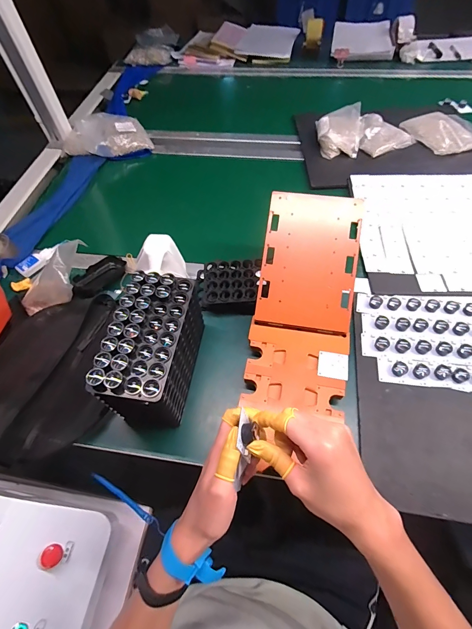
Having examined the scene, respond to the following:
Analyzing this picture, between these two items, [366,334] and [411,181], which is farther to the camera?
[411,181]

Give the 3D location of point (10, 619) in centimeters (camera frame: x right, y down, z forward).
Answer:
(-31.3, 42.3, 44.0)

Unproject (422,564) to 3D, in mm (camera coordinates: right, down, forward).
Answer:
(181, 243, 308)

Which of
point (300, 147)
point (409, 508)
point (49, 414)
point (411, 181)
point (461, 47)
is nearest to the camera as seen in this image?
point (409, 508)

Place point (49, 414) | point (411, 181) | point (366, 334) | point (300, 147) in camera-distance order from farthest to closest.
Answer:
point (300, 147), point (411, 181), point (366, 334), point (49, 414)

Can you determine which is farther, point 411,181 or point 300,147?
point 300,147

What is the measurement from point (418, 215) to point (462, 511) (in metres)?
0.584

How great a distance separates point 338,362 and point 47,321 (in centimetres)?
51.2

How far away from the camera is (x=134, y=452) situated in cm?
49.5

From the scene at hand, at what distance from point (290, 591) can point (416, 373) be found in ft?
1.317

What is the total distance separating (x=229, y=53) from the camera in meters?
1.187

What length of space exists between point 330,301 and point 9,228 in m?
0.780

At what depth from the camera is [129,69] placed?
1192 millimetres

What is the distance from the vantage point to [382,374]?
1.742 ft

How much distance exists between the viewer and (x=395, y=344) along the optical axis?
1.809 ft

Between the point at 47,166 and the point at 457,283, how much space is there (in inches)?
42.51

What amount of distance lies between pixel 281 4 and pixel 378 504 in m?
2.748

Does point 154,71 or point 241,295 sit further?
point 154,71

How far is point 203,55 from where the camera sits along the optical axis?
118.5 centimetres

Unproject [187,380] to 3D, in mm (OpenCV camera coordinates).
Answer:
(-80, 110, 526)

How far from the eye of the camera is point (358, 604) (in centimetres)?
52.1

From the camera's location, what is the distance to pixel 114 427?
1.676ft

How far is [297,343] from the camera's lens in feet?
1.766
